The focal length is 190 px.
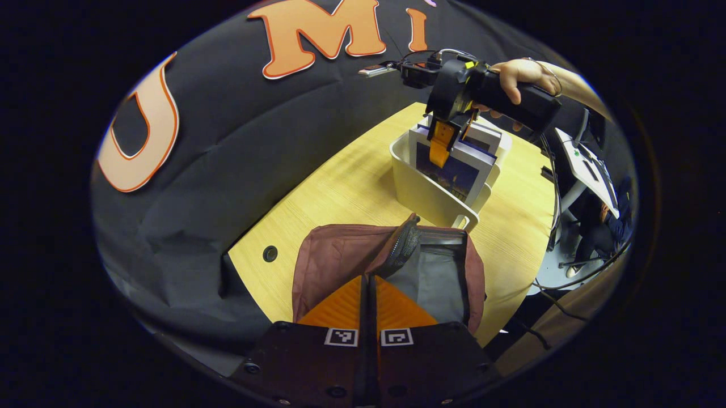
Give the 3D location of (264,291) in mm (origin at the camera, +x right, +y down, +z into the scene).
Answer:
(-263, 256, 393)

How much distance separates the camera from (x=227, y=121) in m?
0.246

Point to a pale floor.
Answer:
(553, 272)

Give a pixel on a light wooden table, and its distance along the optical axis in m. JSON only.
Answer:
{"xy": [346, 187], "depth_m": 0.546}

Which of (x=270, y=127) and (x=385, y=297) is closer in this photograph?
(x=385, y=297)

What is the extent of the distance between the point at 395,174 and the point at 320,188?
25.2 centimetres

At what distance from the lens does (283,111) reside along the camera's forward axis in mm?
336

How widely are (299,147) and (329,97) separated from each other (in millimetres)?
182

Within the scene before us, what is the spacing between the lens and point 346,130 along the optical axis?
563 mm

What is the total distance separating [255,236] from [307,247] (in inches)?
8.95

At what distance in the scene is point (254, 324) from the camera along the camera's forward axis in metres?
0.395

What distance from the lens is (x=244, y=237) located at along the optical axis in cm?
48.7

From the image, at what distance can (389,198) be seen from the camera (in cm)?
50.8

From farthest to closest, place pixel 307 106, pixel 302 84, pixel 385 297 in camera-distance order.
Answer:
1. pixel 307 106
2. pixel 302 84
3. pixel 385 297

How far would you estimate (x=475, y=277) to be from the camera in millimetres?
290

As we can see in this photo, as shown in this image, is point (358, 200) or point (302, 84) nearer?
point (302, 84)

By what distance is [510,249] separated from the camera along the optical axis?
35.3 centimetres

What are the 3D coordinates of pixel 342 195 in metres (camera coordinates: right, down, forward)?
(-0.057, -0.043, 0.531)

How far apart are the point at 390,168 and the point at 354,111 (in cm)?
24.7
